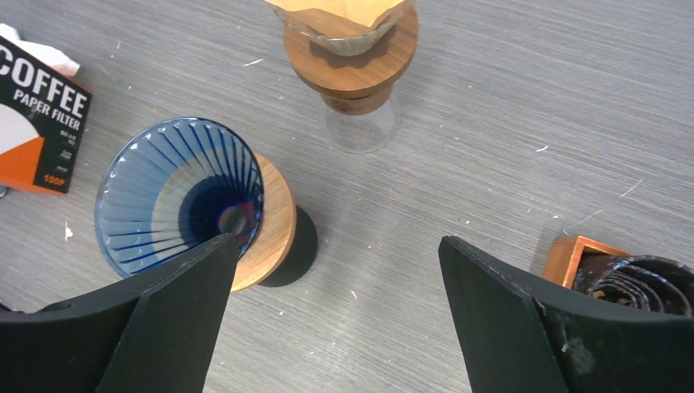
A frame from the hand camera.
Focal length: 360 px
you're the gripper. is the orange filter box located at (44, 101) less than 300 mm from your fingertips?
No

